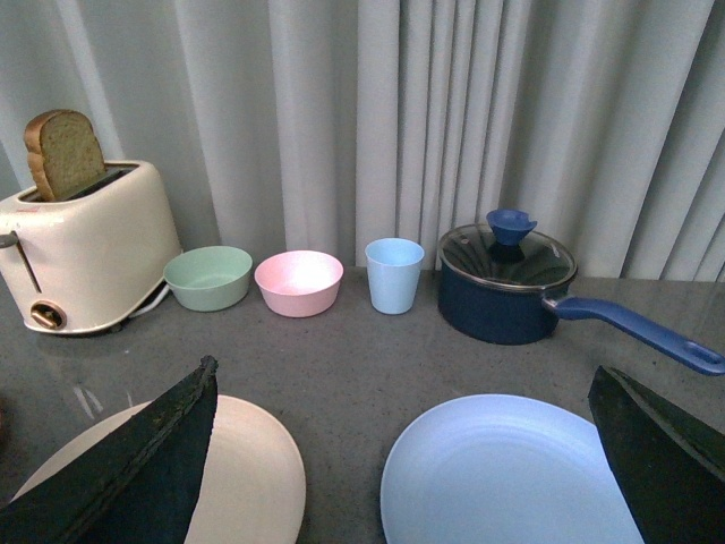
gripper-frame offset to the cream plate at (250, 503) = Left by 9.6 cm; down by 25.8 cm; forward by 13.8 cm.
